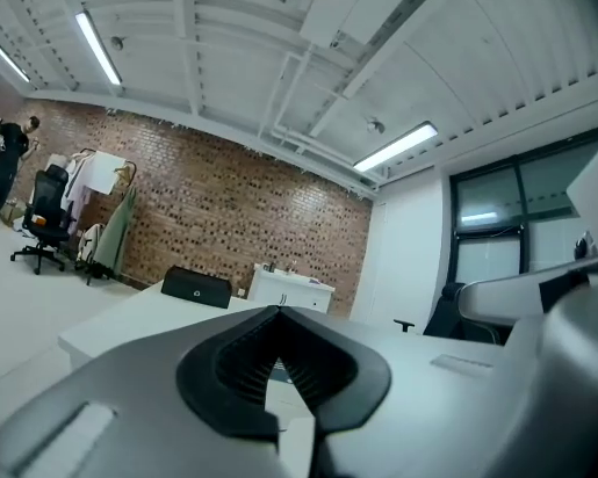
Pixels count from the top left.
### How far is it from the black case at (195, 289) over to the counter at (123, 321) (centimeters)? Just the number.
27.5

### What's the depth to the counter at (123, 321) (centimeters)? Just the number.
24.4

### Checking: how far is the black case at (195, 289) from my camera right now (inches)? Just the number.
20.4

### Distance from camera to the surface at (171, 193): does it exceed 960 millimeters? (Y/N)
Y.

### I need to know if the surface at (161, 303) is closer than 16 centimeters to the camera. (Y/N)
N.

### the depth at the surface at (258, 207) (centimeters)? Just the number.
234.0

